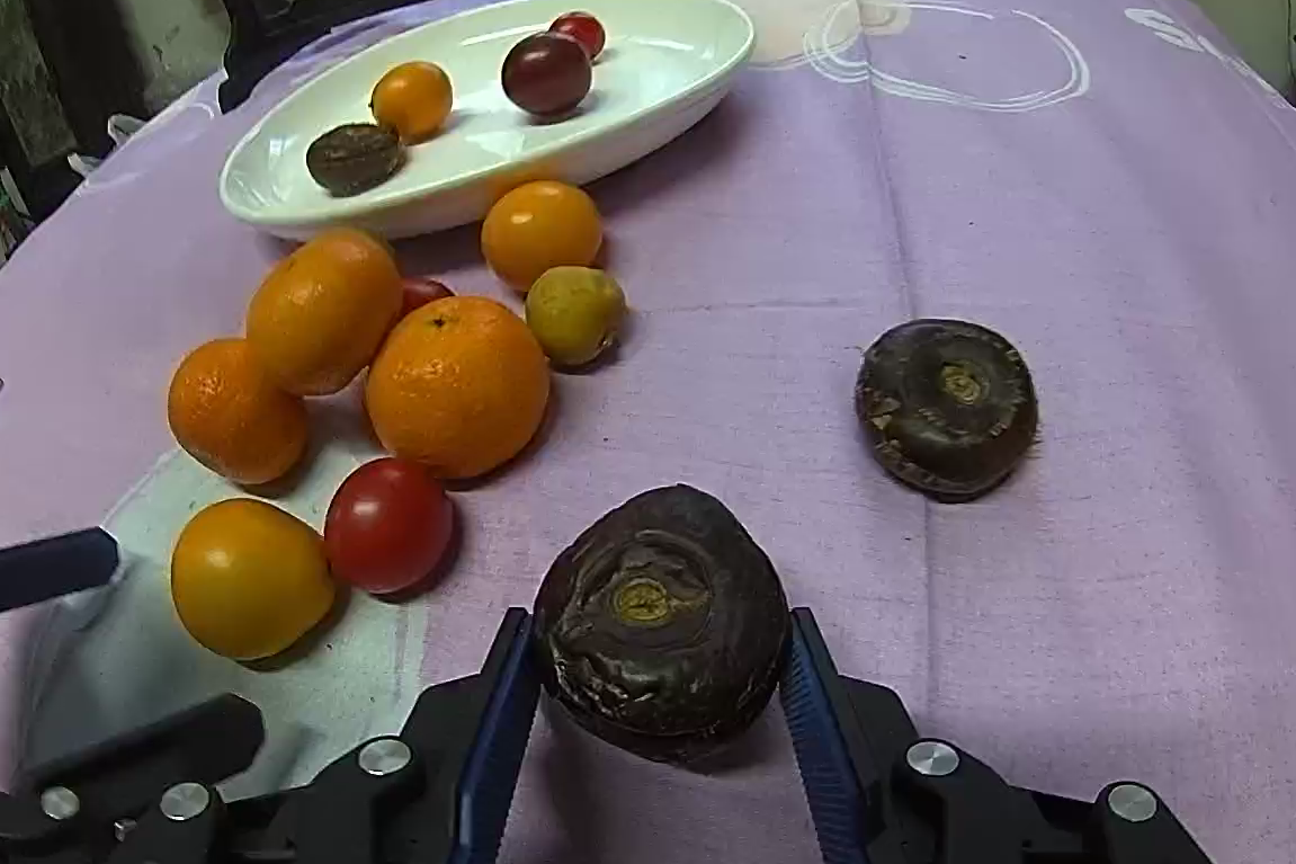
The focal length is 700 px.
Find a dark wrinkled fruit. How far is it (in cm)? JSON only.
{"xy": [660, 616], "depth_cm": 10.9}
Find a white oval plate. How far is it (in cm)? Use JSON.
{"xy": [672, 52], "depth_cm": 30.9}
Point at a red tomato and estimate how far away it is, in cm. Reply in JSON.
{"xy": [391, 519], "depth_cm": 14.1}
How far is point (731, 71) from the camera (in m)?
0.231
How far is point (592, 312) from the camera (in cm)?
18.0
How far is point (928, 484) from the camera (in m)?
0.144
